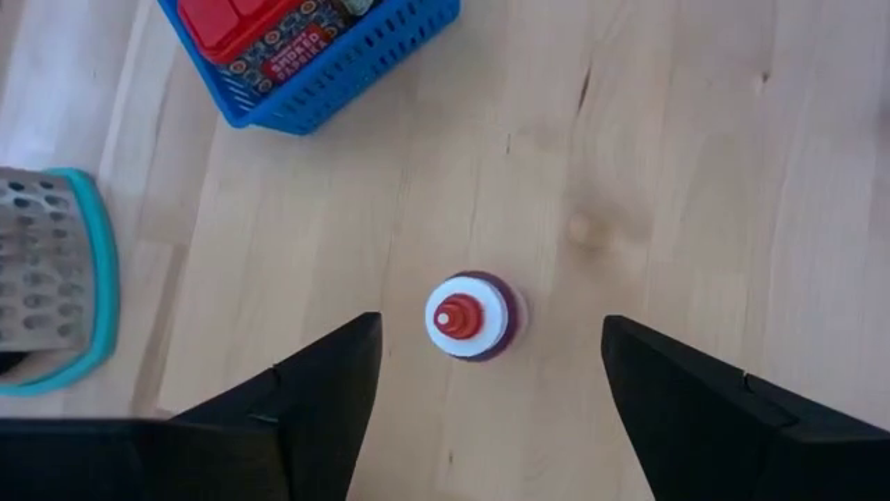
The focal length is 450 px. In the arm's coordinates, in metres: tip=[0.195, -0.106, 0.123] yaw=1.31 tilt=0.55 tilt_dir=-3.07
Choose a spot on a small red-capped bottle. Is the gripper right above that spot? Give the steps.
Small red-capped bottle: pixel (477, 312)
Where the gripper would land: (505, 333)
Offset right in the picture ≈ -0.008 m
Offset up in the picture ≈ 0.007 m
Picture right, in the arm's axes = (cos(yaw), sin(yaw)) = (cos(1.31), sin(1.31)) = (0.258, 0.966)
Picture up, in the arm's axes = (-sin(yaw), cos(yaw)) = (-0.966, 0.258)
Move = offset right · picture right + offset up · picture up = -0.008 · (0.258, 0.966) + 0.007 · (-0.966, 0.258) = (-0.009, -0.006) m
Goal = tip + move = (0.195, -0.106) + (-0.009, -0.006) = (0.186, -0.112) m
Distance to move = √((-0.009)² + (-0.006)²) = 0.011 m
Lined up (within 0.02 m)? 0.011 < 0.02, so yes
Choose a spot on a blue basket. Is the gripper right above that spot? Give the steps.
Blue basket: pixel (403, 21)
Where the gripper would land: (505, 333)
Offset right in the picture ≈ -0.055 m
Offset up in the picture ≈ 0.166 m
Picture right, in the arm's axes = (cos(yaw), sin(yaw)) = (cos(1.31), sin(1.31)) = (0.258, 0.966)
Picture up, in the arm's axes = (-sin(yaw), cos(yaw)) = (-0.966, 0.258)
Move = offset right · picture right + offset up · picture up = -0.055 · (0.258, 0.966) + 0.166 · (-0.966, 0.258) = (-0.175, -0.010) m
Goal = tip + move = (0.195, -0.106) + (-0.175, -0.010) = (0.020, -0.116) m
Distance to move = √((-0.175)² + (-0.010)²) = 0.175 m
Lined up (within 0.02 m)? 0.175 ≥ 0.02, so no
